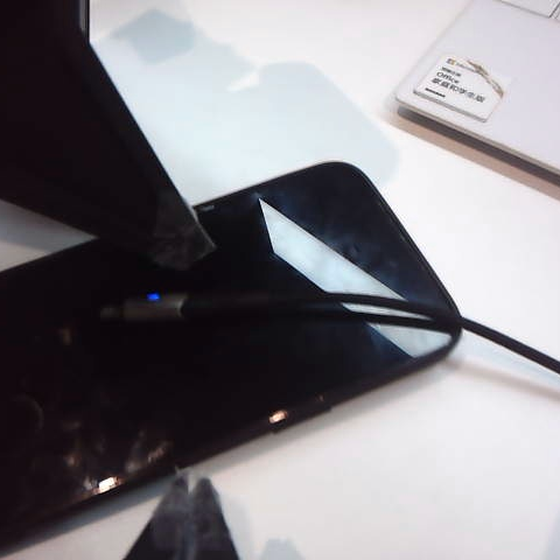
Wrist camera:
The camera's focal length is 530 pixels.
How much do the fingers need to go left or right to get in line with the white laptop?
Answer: 11.8 cm to the right
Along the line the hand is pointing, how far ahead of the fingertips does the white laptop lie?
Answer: approx. 16.9 cm
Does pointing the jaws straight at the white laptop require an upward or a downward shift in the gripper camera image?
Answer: up
